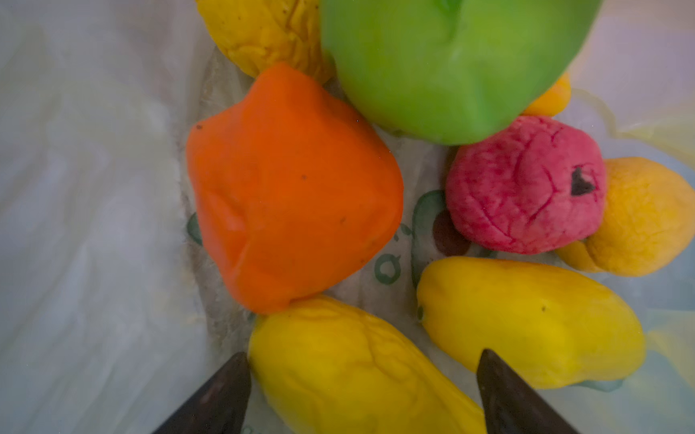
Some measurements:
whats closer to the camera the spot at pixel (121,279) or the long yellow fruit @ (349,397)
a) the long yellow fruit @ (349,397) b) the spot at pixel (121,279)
a

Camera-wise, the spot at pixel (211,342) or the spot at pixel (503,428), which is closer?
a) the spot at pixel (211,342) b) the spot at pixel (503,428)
b

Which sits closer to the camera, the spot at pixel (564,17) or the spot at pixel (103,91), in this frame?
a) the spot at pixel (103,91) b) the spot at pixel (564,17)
b

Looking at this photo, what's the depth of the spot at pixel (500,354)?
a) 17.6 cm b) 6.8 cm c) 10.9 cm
c

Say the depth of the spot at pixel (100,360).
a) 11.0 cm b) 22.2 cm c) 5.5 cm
a

